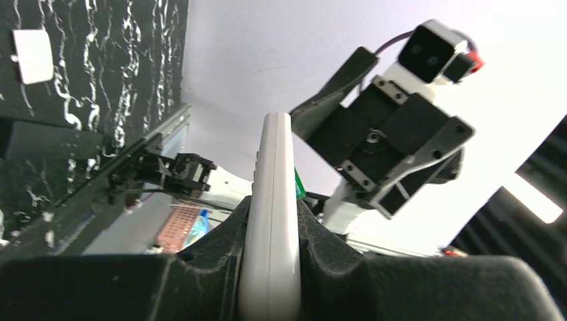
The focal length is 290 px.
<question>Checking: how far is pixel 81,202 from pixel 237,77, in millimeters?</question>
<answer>481 millimeters</answer>
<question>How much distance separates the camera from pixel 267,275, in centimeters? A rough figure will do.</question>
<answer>7 centimeters</answer>
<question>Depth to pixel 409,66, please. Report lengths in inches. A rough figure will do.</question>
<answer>11 inches</answer>
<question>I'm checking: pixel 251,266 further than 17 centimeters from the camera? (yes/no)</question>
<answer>No</answer>
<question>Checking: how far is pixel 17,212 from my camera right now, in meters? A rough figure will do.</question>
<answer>0.31 meters</answer>
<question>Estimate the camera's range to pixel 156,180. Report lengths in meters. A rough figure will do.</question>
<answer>0.57 meters</answer>
